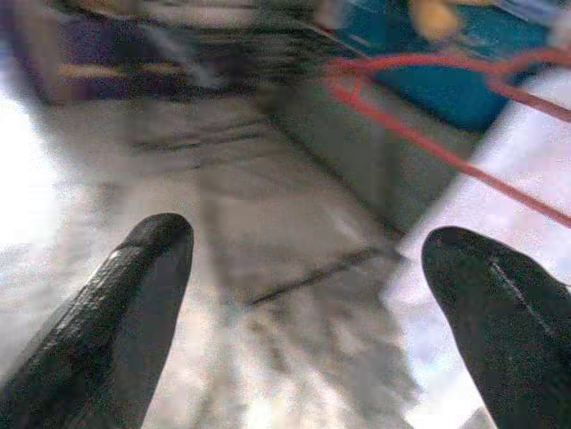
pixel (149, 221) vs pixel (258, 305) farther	pixel (258, 305)
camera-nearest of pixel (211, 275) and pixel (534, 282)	pixel (534, 282)
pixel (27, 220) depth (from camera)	99 cm
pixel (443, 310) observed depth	9 cm
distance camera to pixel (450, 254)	9 cm
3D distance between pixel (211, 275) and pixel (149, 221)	86 cm
